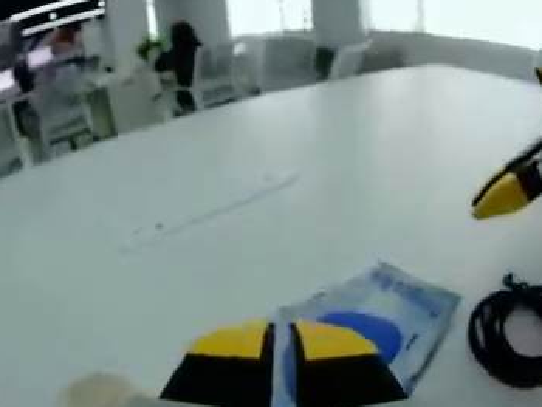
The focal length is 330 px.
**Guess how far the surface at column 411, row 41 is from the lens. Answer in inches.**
89.2 inches

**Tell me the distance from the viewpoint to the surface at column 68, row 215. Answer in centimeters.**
51.7 centimeters

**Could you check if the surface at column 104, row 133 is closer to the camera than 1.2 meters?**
No

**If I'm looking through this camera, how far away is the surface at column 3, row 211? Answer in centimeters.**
55.8 centimeters

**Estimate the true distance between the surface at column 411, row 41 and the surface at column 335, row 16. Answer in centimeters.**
82.1 centimeters

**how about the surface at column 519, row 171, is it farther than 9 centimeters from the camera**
Yes

